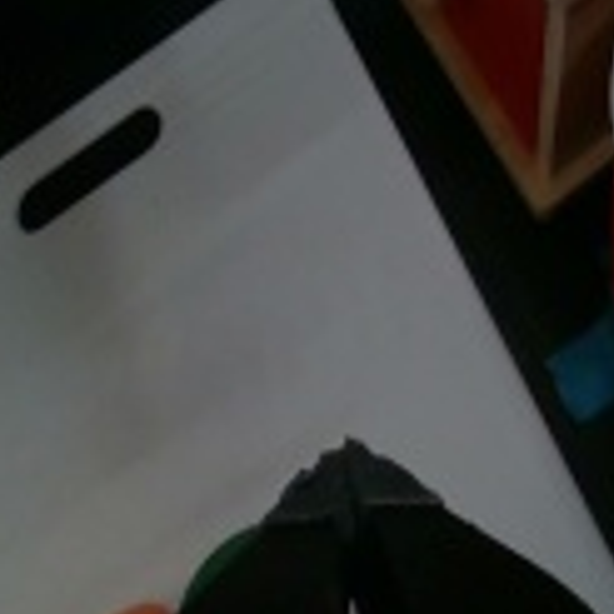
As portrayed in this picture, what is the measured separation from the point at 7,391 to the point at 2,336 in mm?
25

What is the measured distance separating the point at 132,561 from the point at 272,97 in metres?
0.199

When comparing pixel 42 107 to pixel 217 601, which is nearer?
pixel 217 601

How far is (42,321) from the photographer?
41.0 centimetres

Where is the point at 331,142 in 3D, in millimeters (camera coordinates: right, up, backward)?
(13, 63, -414)

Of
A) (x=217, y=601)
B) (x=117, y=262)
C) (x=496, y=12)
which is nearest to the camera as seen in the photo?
(x=217, y=601)

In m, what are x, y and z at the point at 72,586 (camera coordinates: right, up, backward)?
(-0.108, -0.097, -0.354)

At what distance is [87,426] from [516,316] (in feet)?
0.685

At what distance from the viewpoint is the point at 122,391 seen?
0.386 metres

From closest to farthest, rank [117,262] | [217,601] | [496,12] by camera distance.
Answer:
[217,601], [496,12], [117,262]

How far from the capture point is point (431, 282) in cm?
37.3

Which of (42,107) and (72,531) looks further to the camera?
(42,107)

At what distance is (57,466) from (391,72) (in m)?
0.229

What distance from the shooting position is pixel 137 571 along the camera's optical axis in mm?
350

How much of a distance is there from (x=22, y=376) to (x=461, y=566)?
34.7cm

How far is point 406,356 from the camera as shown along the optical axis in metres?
0.362

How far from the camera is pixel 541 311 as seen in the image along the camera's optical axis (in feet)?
1.172

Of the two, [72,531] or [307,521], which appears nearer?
[307,521]

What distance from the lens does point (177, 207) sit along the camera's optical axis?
419mm

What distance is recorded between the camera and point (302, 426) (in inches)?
14.16

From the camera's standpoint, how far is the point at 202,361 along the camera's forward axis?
38.2 centimetres

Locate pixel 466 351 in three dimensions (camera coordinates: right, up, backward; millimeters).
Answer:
(73, -16, -357)
